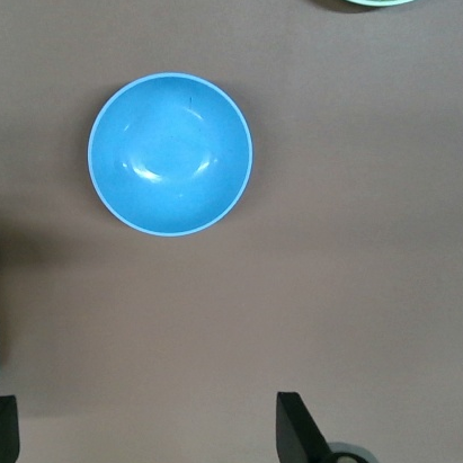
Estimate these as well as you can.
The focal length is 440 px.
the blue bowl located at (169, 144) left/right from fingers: 0.3 centimeters right
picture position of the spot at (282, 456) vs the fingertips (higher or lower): lower
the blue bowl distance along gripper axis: 24.0 centimeters
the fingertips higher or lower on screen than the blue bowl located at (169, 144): lower
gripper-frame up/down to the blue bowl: 12.4 centimeters up
